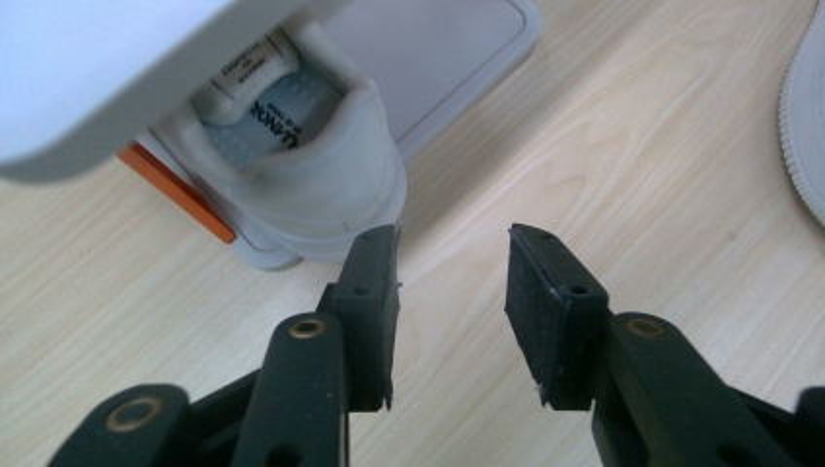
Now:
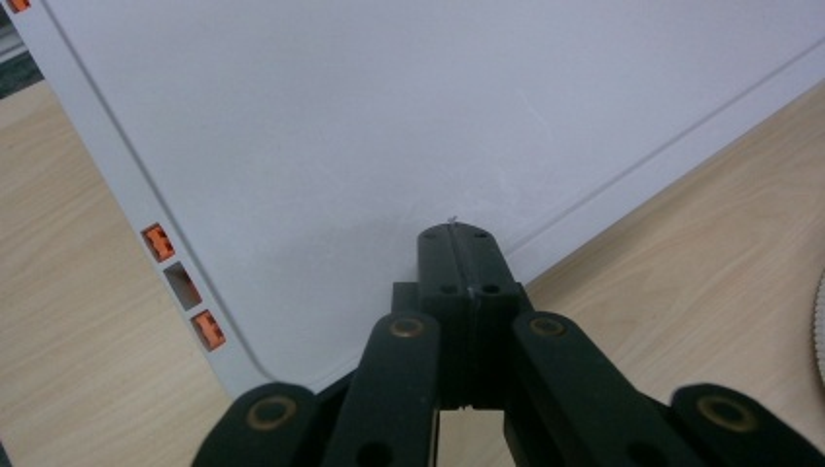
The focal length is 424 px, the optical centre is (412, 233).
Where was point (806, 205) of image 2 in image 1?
[749, 22]
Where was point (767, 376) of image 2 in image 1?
[741, 206]
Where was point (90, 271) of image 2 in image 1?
out of view
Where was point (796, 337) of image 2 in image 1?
[765, 159]
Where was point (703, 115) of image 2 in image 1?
out of view
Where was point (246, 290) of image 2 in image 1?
out of view
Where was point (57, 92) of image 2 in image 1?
out of view
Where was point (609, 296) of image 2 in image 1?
[552, 156]
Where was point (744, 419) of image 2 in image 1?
on the gripper
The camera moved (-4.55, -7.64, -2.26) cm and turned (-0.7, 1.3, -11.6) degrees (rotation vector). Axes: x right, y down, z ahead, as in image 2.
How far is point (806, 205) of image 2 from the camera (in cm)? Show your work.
Same point in image 1: (749, 22)
Lens distortion: small
With the camera's turn undone = (749, 22) rotated by (0.7, -1.3, 11.6) degrees = (771, 90)
Disparity in y = 90 - 205 = -115 px
Pixels from centre = 90 - 233 = -143 px
Depth = (focal length * move down - pixels from centre * move ahead) / disparity = (424 * (-7.64) - (-143) * (-2.26)) / (-115) = (-3239.36 - 323.18) / (-115) = -3562.54 / (-115) = 31.0 cm
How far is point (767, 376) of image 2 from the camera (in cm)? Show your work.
Same point in image 1: (741, 206)
Lens distortion: small
With the camera's turn undone = (741, 206) rotated by (0.7, -1.3, 11.6) degrees = (725, 266)
Disparity in y = 266 - 376 = -110 px
Pixels from centre = 266 - 233 = 33 px
Depth = (focal length * move down - pixels from centre * move ahead) / disparity = (424 * (-7.64) - 33 * (-2.26)) / (-110) = (-3239.36 - (-74.58)) / (-110) = -3164.78 / (-110) = 28.8 cm
